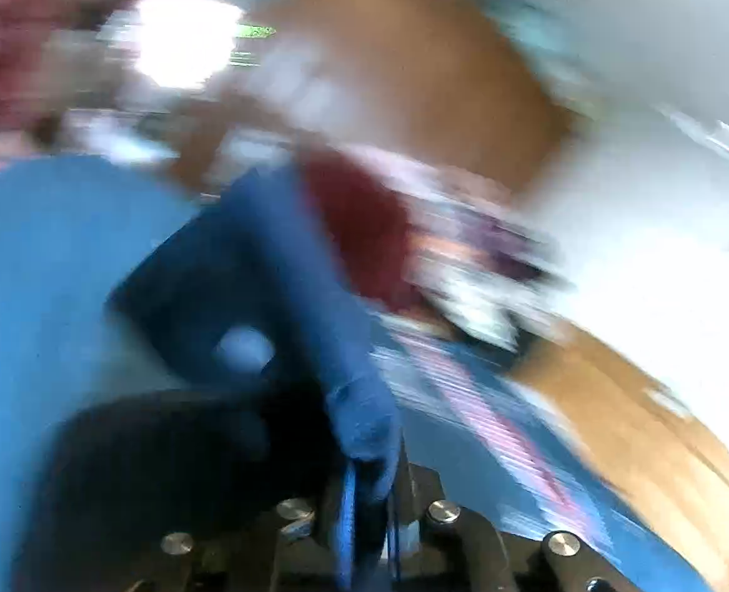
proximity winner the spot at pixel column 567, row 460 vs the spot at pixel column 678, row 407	the spot at pixel column 567, row 460
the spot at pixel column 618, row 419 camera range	47.0 in
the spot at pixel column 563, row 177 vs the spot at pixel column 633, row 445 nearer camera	the spot at pixel column 633, row 445
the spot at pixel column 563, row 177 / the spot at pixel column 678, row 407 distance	68.1 in
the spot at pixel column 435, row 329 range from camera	55.2 in
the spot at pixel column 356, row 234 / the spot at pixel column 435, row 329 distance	18.1 in
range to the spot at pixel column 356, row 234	56.4 in
